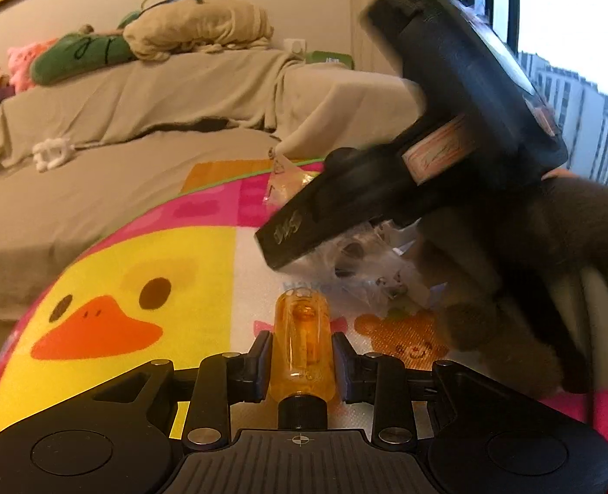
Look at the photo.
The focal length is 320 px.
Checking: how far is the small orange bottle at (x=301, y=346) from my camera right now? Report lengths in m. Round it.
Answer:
Around 0.12 m.
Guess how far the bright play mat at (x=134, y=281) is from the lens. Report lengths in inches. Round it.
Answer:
About 8 in.
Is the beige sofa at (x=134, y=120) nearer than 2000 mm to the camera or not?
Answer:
yes
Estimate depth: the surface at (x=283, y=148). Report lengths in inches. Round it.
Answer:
Depth: 18 in.
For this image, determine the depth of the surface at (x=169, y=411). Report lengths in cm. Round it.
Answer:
Looks like 8 cm.
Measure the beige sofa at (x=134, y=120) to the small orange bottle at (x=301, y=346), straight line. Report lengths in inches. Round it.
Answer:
Looks like 40 in.
